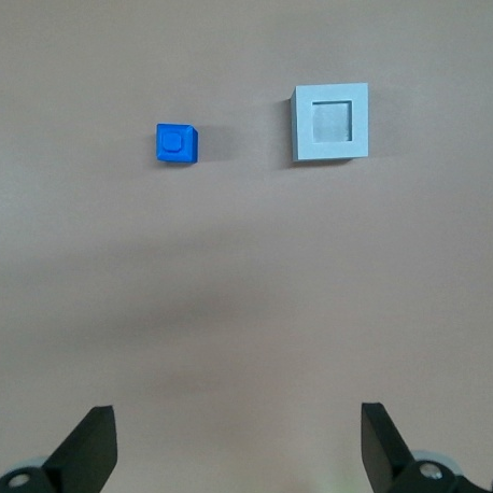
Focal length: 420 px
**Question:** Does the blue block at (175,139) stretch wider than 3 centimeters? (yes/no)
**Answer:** Yes

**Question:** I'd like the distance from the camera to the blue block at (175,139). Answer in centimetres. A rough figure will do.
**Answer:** 52 centimeters

